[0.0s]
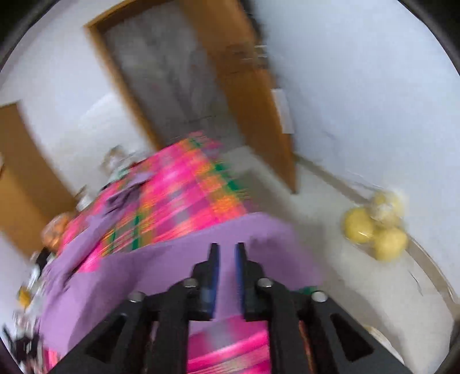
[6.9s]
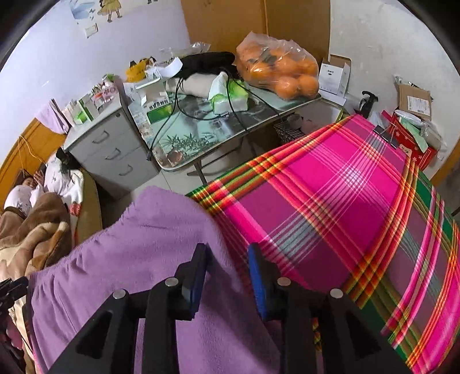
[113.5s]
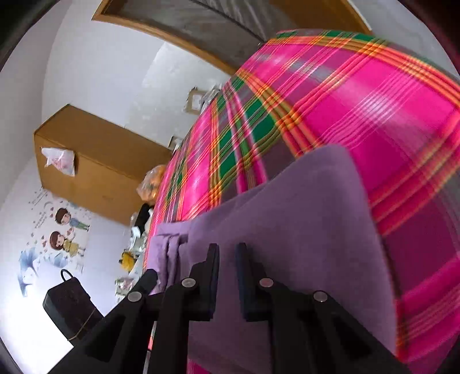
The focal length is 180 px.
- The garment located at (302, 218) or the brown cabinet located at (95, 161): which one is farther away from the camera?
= brown cabinet
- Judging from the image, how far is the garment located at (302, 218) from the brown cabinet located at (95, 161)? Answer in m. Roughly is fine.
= 1.5
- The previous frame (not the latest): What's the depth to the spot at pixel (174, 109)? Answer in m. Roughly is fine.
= 0.5
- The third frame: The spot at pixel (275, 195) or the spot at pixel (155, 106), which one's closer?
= spot at pixel (275, 195)
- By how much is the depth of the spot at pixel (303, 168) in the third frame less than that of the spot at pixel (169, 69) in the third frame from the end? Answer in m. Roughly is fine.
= 1.2
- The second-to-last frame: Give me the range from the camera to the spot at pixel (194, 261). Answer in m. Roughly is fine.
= 0.1
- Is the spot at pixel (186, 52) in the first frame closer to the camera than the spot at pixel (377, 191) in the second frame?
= Nope
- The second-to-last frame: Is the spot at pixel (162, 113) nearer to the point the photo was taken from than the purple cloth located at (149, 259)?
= Nope
